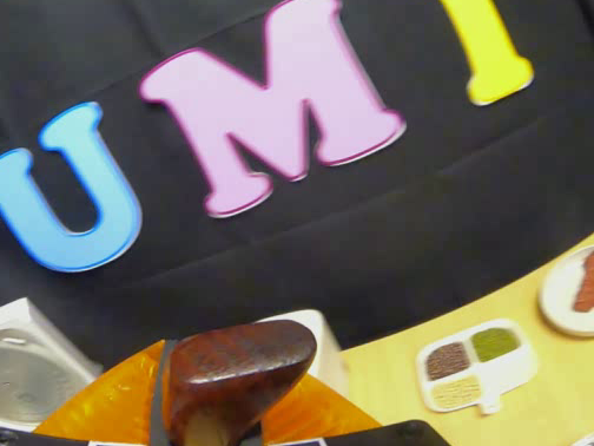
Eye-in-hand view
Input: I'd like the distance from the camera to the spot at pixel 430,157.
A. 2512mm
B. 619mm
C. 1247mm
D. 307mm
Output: B. 619mm
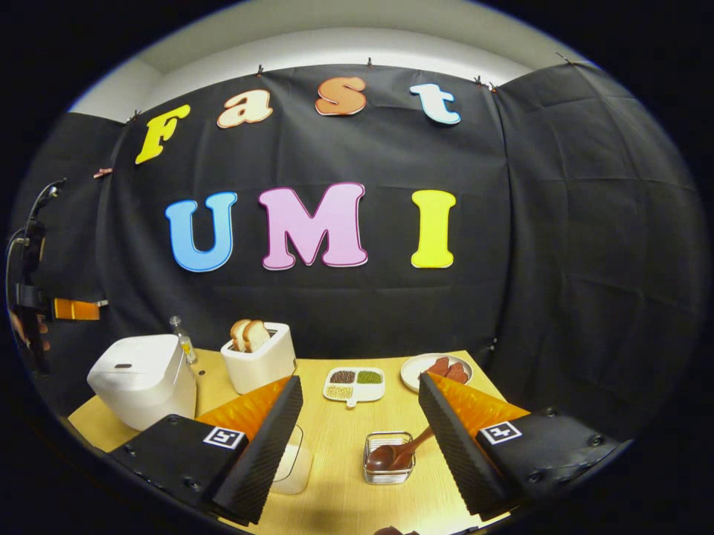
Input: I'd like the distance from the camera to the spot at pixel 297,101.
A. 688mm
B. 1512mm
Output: A. 688mm
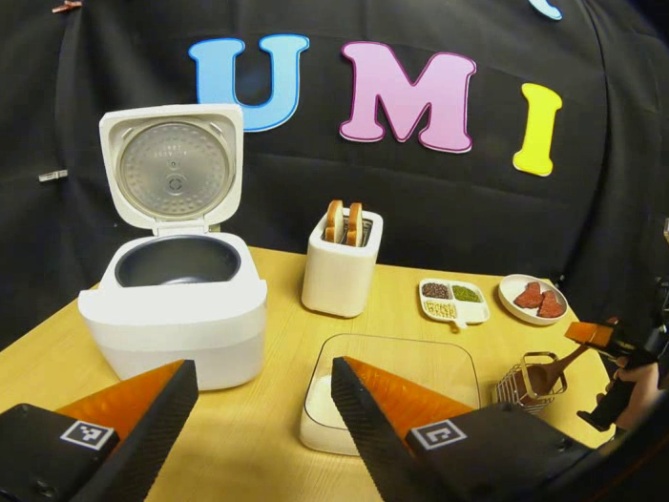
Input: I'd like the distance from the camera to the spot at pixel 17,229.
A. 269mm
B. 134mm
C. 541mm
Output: C. 541mm
